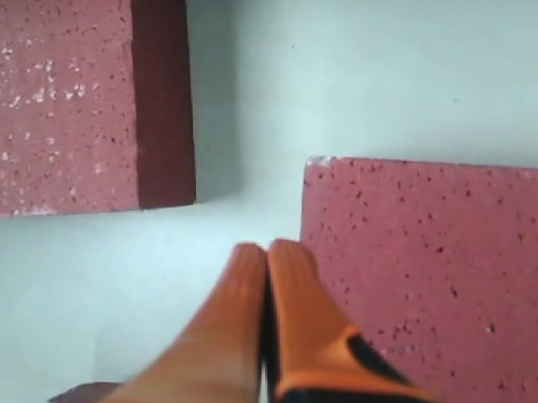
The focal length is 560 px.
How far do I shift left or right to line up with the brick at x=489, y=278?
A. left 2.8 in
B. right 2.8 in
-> B
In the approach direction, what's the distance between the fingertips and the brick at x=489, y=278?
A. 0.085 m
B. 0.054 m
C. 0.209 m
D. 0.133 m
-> B
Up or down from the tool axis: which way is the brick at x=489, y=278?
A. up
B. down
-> B
